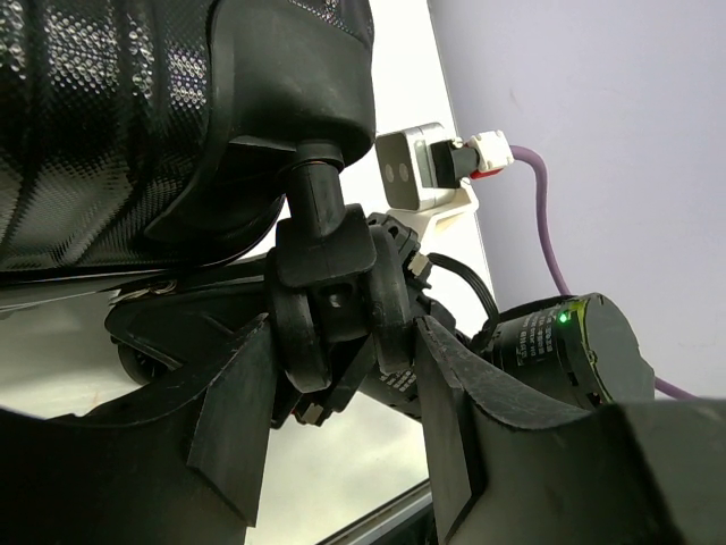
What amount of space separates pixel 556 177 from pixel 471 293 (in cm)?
22.1

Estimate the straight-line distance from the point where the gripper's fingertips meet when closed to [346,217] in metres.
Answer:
0.036

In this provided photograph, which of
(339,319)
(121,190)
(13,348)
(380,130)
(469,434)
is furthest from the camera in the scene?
(380,130)

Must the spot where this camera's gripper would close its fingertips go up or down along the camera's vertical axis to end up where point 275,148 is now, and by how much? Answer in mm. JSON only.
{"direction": "up", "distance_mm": 56}

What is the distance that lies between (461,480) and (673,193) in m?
0.622

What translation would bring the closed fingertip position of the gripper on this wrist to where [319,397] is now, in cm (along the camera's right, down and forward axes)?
(-1.6, 3.8, 4.6)

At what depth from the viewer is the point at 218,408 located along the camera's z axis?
83 mm

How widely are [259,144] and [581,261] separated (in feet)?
1.941

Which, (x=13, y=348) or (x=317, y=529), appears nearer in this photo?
(x=13, y=348)

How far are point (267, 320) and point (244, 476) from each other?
0.179 ft

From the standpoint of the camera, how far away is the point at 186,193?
12.7 centimetres

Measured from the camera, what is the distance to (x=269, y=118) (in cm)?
12.6

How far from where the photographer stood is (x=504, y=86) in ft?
2.286

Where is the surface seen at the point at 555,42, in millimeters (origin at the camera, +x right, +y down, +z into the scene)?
(276, -343, 650)

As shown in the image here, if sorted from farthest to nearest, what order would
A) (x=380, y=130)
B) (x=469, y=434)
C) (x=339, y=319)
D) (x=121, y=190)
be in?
(x=380, y=130), (x=339, y=319), (x=121, y=190), (x=469, y=434)

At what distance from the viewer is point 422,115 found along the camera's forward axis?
2.017 feet

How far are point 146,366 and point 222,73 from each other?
0.187 meters

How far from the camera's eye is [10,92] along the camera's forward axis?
7.9 centimetres

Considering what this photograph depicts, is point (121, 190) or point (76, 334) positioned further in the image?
point (76, 334)

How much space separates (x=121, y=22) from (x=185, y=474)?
0.283 feet

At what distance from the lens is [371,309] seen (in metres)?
0.148

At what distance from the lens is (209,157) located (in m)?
0.115

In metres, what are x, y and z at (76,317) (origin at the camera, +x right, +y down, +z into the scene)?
(-0.169, 0.025, 0.253)

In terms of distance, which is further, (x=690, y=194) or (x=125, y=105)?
(x=690, y=194)

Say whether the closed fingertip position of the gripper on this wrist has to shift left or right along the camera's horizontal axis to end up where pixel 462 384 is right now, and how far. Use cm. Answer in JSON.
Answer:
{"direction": "right", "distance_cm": 2.4}

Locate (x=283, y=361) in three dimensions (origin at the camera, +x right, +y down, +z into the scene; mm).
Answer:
(-29, 29, 148)

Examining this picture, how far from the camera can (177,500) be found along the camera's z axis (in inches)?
2.59
